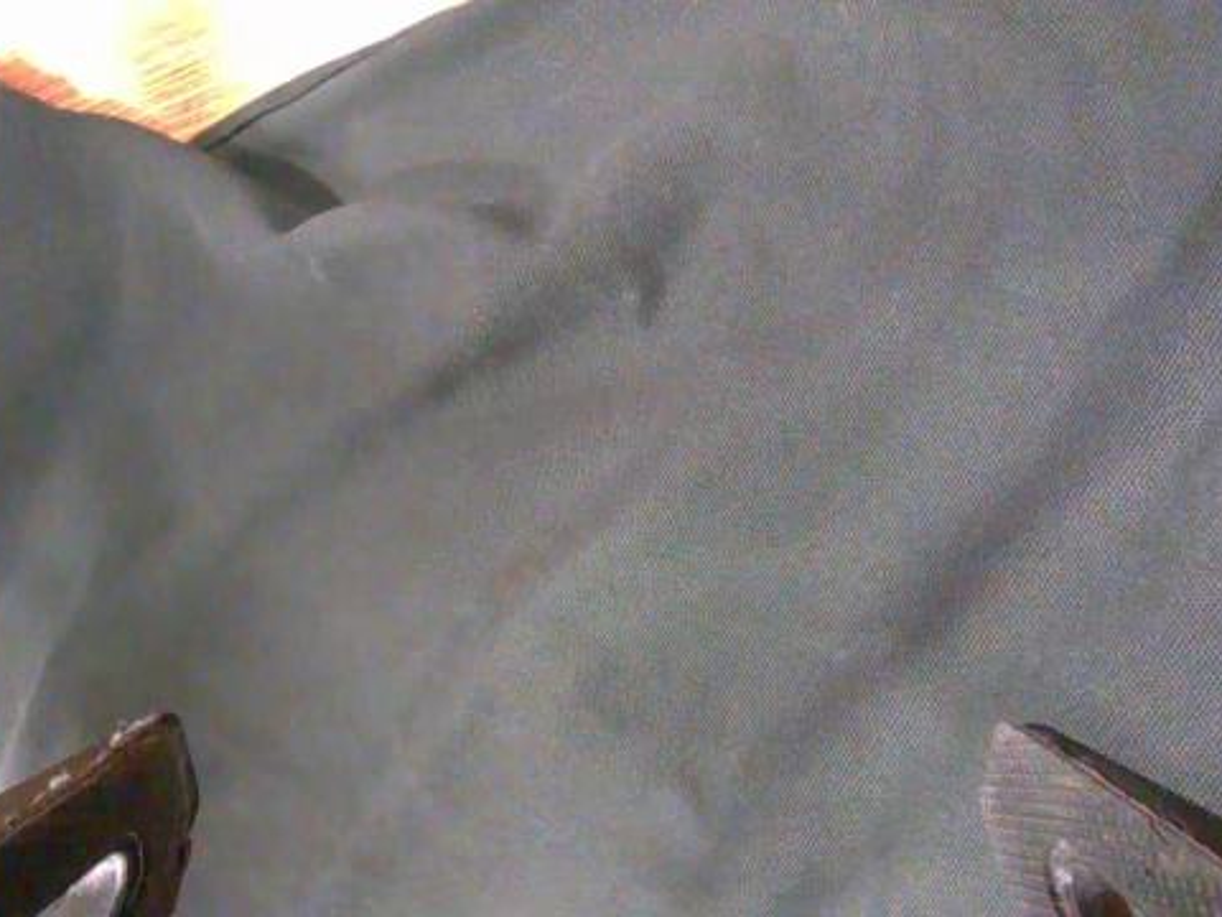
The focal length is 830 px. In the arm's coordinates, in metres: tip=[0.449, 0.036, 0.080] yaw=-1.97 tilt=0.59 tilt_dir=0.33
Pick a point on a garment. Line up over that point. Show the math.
Garment: at (714, 396)
Spot straight below the gripper: (780, 618)
Error right in the image ≈ -0.015 m
Error up in the image ≈ 0.048 m
Image right, in the arm's axes = (cos(yaw), sin(yaw)) = (cos(-1.97), sin(-1.97)) = (-0.389, -0.921)
Image up, in the arm's axes = (-sin(yaw), cos(yaw)) = (0.921, -0.389)
Move = error right × image right + error up × image up = -0.015 × (-0.389, -0.921) + 0.048 × (0.921, -0.389) = (0.050, -0.005) m
Target = tip + move = (0.449, 0.036) + (0.050, -0.005) = (0.499, 0.031) m
Distance to move = √(0.050² + (-0.005)²) = 0.050 m
Lined up already (within 0.02 m)? 0.050 ≥ 0.02, so no
